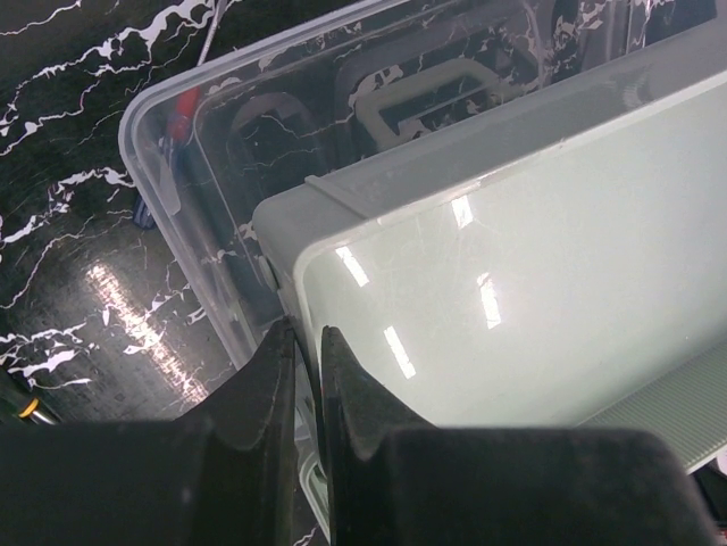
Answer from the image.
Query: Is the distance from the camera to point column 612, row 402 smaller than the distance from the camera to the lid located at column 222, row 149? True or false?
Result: true
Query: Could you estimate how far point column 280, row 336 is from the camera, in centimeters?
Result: 12.8 centimeters
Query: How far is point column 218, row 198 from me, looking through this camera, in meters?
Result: 0.323 meters
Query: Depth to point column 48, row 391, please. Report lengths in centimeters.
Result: 34.2 centimeters
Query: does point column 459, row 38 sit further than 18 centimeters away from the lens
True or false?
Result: true
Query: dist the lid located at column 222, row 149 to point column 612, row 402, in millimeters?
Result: 267 millimeters
